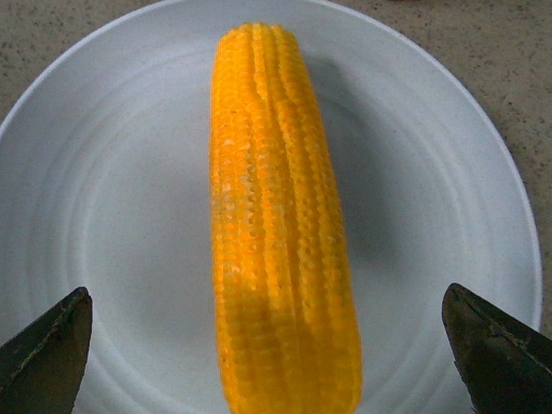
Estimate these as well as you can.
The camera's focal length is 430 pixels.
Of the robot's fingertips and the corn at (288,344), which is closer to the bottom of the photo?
the corn at (288,344)
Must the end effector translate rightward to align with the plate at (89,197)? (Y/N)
N
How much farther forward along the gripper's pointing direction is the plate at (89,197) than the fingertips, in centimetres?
approx. 8.5 cm
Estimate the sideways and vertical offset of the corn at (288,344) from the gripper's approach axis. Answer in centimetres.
right 1.0 cm, down 3.3 cm
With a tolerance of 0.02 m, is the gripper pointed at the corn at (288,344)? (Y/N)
N
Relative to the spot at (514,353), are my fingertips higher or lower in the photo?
higher
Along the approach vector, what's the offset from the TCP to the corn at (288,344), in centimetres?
approx. 1.5 cm
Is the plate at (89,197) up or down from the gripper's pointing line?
down
